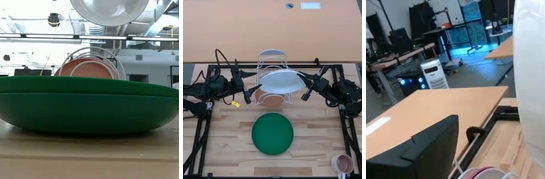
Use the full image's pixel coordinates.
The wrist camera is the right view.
Looking at this photo, what's the depth of the plate at 536,72? Answer in a sentence.
Answer: The picture puts the plate at 536,72 at a depth of 0.09 meters.
How much farther from the viewer is point 398,39 than point 433,164? Answer in a sentence.
Answer: Seen from the camera, point 398,39 lies further off than point 433,164 by about 3.45 meters.
Point 398,39 and the plate at 536,72: distance? Answer in a sentence.
Answer: The actual distance between point 398,39 and the plate at 536,72 is close to 3.67 meters.
What's the depth to point 544,102? Answer in a sentence.
Answer: The z-distance from the camera to point 544,102 is 0.09 meters.
